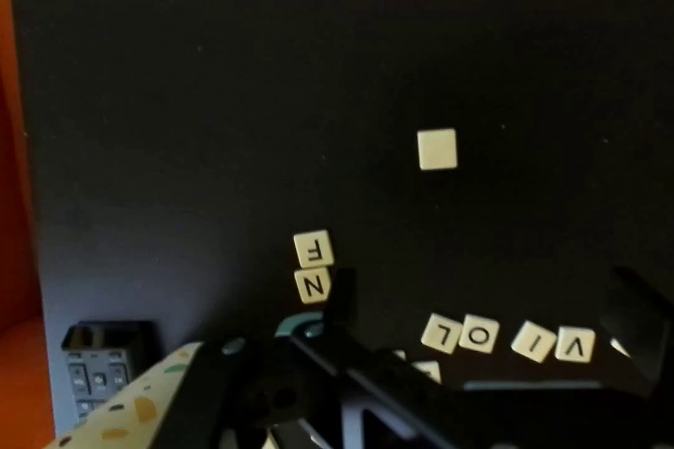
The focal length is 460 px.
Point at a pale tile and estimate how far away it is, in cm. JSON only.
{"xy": [311, 242], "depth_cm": 25.1}
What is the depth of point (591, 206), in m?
0.237
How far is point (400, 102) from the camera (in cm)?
23.0
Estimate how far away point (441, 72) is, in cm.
22.4
